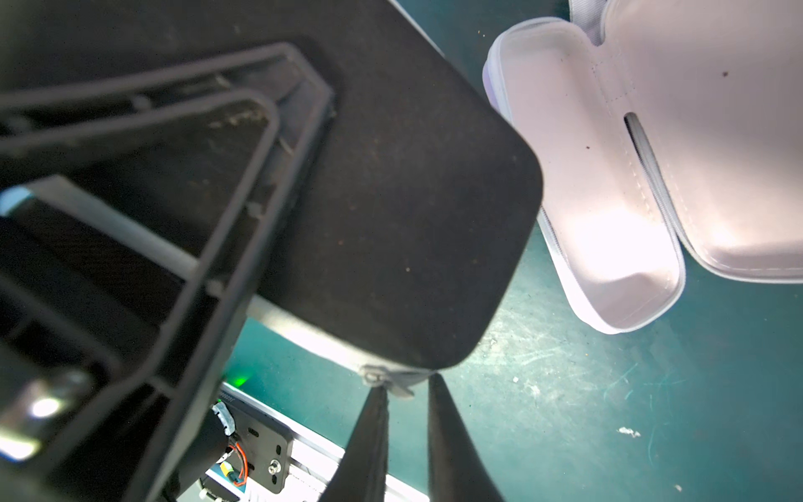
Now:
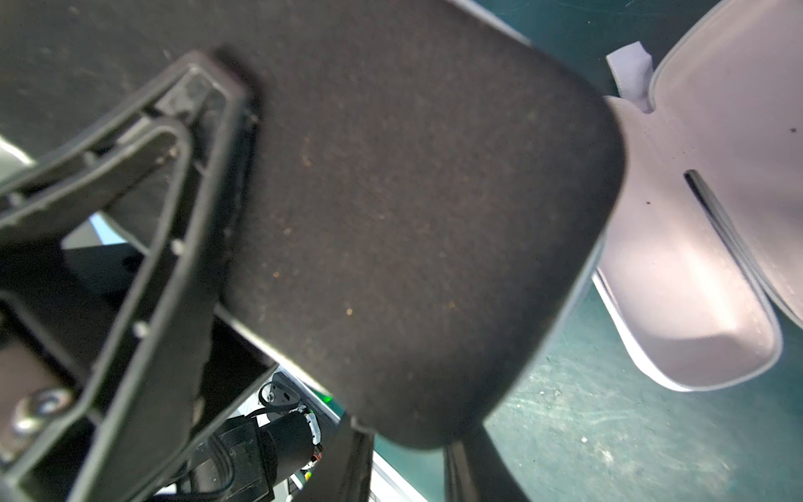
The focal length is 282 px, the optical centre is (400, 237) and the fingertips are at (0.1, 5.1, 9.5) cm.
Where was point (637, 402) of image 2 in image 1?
[563, 340]
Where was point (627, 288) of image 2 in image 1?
[569, 237]
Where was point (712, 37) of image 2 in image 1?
out of view
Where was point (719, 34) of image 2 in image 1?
out of view
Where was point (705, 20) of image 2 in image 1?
out of view
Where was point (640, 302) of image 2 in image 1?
[577, 247]
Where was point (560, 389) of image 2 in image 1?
[496, 338]
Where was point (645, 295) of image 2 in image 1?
[581, 242]
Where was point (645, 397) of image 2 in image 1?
[570, 335]
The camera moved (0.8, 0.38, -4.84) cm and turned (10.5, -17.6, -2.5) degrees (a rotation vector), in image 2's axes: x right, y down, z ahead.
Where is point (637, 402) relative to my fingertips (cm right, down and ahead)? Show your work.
In image 1: (563, 340)
Lens distortion: small
With the camera's turn undone = (563, 340) rotated by (-10.5, 17.6, 2.5) degrees = (732, 461)
Shift in x = 732 − 637 = 95 px
Pixels from centre = 732 − 400 = 332 px
Depth = (focal length × move right − pixels from centre × move ahead) / shift = (282 × 0.8 − 332 × (-4.84)) / 95 = (225.6 − (-1606.88)) / 95 = 1832.48 / 95 = 19.3 cm
Right of the camera ≈ 16.2 cm
Down from the camera ≈ 10.5 cm
Offset = (right, down, depth) − fingertips = (16.2, 10.5, 19.3) − (0.1, 5.1, 9.5) = (16.1, 5.4, 9.8) cm
Would closing now pinch that exact spot? no
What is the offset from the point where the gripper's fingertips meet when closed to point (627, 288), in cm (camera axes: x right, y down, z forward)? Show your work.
In image 1: (569, 237)
Lens distortion: small
With the camera's turn undone = (569, 237) rotated by (-10.5, 17.6, 2.5) degrees = (724, 310)
Shift in x = 724 − 627 = 97 px
Pixels from centre = 724 − 400 = 324 px
Depth = (focal length × move right − pixels from centre × move ahead) / shift = (282 × 0.8 − 324 × (-4.84)) / 97 = (225.6 − (-1568.16)) / 97 = 1793.76 / 97 = 18.5 cm
Right of the camera ≈ 14.9 cm
Down from the camera ≈ 3.2 cm
Offset = (right, down, depth) − fingertips = (14.9, 3.2, 18.5) − (0.1, 5.1, 9.5) = (14.8, -1.9, 9.0) cm
Would closing now pinch that exact spot? no
